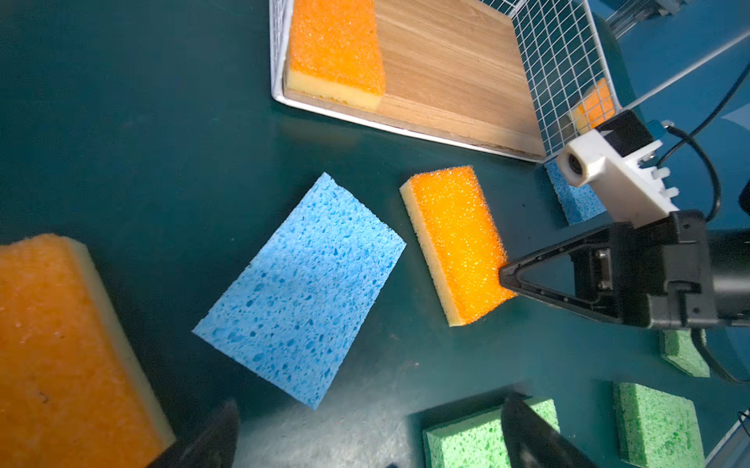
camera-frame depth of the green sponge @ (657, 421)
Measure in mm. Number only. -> 267
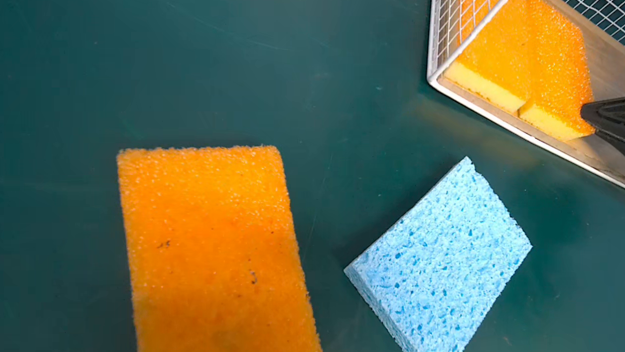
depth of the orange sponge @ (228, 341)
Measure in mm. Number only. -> 137
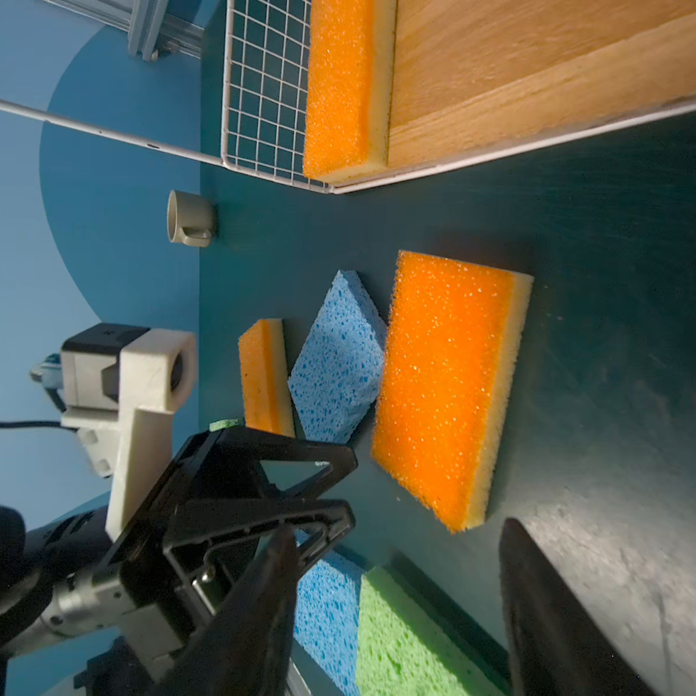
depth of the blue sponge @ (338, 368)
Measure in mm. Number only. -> 268
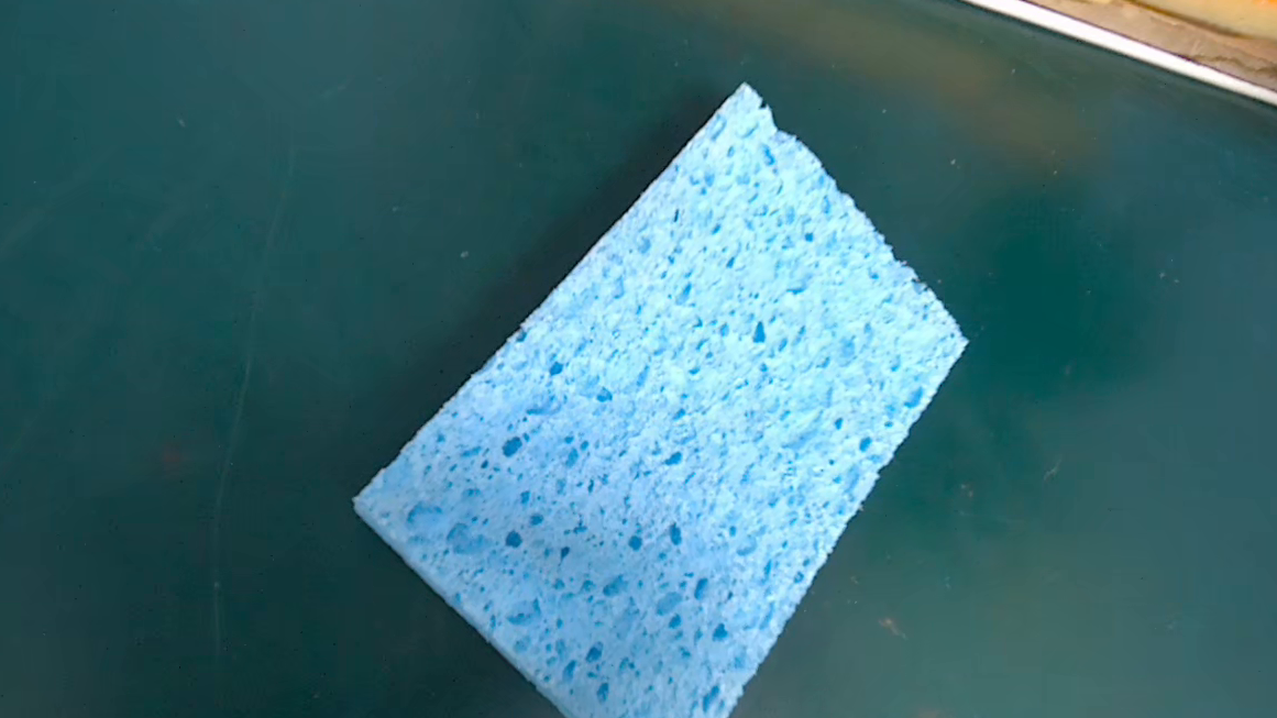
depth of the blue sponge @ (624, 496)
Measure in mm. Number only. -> 138
